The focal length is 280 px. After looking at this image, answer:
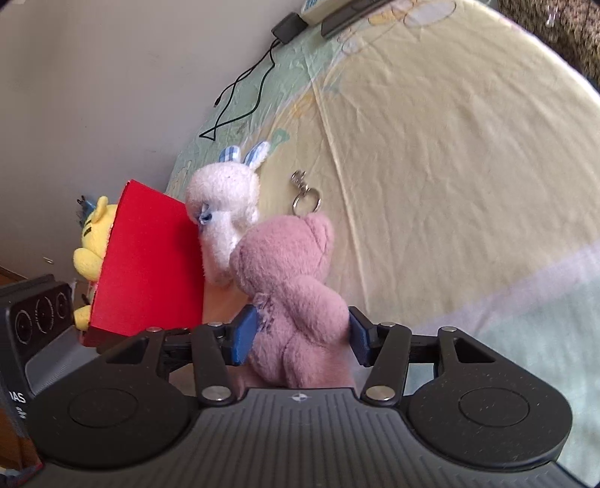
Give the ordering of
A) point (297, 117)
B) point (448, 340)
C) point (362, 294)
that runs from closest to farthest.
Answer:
point (448, 340) < point (362, 294) < point (297, 117)

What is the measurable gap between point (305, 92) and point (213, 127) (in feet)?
1.129

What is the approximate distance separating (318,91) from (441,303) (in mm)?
271

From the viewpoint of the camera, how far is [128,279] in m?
0.257

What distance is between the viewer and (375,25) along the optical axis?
0.845 feet

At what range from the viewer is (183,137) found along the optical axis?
0.720 meters

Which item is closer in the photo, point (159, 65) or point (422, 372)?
point (422, 372)

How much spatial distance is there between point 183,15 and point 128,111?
0.324 metres

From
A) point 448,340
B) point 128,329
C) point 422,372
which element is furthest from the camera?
point 128,329

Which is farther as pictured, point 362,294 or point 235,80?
point 235,80

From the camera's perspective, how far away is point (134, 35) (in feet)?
1.388

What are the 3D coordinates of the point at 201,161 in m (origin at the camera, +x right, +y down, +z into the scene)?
(-0.208, -0.171, 0.540)

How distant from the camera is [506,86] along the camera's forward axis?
4.93 inches

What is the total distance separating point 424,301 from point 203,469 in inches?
5.09

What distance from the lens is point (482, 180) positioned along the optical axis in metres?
0.129

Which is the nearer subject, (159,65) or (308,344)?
(308,344)

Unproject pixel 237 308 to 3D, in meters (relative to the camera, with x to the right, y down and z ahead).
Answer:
(-0.061, 0.061, 0.259)

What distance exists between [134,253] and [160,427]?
28.1cm

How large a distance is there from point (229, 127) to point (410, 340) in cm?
50.5

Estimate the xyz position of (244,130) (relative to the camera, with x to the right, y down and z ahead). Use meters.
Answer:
(-0.091, -0.183, 0.418)

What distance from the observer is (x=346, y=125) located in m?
0.233

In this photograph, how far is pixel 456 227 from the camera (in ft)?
0.439

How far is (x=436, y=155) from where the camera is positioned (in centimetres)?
15.6
